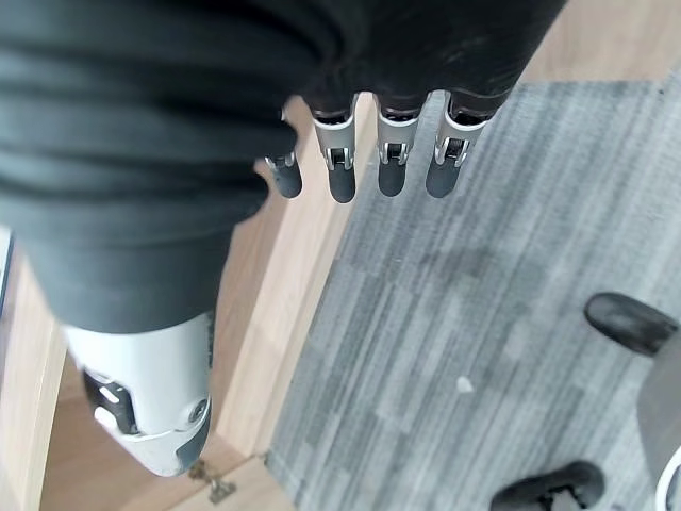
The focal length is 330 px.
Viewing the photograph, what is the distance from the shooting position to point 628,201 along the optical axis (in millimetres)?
483

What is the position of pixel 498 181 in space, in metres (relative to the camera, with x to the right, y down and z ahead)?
(0.294, -0.155, 0.567)

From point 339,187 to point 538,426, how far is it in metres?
0.56

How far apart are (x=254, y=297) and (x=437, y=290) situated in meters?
0.38

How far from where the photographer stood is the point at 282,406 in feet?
2.50

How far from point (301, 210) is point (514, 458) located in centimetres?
57.4

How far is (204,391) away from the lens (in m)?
0.07

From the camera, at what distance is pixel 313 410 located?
28.52 inches

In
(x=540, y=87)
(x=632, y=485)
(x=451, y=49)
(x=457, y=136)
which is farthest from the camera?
(x=540, y=87)

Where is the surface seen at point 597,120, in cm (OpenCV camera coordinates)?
(41.5, -23.2, 50.4)

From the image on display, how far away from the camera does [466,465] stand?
57.3cm

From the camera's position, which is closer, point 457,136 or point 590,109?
point 457,136

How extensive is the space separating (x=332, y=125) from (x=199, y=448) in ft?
0.38

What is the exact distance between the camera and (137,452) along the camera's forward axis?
2.54 inches

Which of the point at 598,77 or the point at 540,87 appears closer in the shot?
the point at 598,77

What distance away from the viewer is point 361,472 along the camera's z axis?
667mm

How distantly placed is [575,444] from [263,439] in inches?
22.81

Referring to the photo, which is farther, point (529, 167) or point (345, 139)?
point (529, 167)

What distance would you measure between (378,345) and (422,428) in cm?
16.6

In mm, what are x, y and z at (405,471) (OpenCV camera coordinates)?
(150, 370, 624)

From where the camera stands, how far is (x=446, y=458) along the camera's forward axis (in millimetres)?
589

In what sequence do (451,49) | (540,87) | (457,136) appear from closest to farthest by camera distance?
(451,49), (457,136), (540,87)

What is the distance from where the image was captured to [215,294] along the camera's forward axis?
0.06 metres
